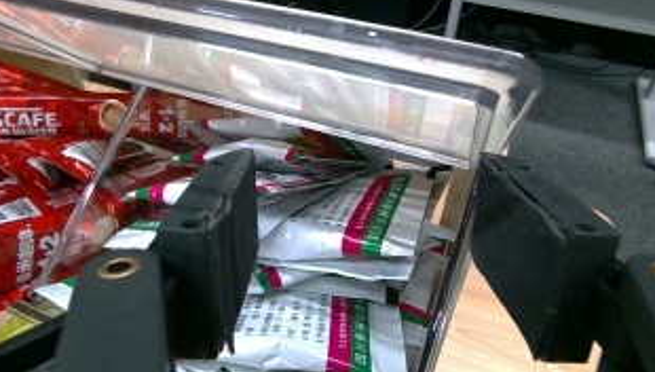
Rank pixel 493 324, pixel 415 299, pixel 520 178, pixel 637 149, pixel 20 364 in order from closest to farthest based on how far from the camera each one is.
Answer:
pixel 20 364 → pixel 520 178 → pixel 415 299 → pixel 493 324 → pixel 637 149

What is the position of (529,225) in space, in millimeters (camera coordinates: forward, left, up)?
(80, -35, -7)

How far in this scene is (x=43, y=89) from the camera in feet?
0.672

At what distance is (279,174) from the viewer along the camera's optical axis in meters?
0.181

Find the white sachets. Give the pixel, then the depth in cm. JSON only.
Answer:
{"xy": [326, 330], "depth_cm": 15.4}

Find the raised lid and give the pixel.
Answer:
(231,53)

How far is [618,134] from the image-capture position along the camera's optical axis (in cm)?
152.1

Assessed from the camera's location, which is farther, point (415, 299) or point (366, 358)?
point (415, 299)

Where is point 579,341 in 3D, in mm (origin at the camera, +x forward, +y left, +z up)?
(77, -42, -26)

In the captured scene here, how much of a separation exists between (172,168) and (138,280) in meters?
0.144

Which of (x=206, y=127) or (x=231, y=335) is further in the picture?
(x=206, y=127)

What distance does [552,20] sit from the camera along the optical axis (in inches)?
74.51

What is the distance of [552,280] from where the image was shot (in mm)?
75

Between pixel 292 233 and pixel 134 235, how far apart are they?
6.6 centimetres

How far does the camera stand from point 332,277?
17.2 centimetres

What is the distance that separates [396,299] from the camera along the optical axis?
17.7cm

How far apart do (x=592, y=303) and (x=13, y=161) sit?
0.599ft

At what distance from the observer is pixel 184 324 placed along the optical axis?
77mm
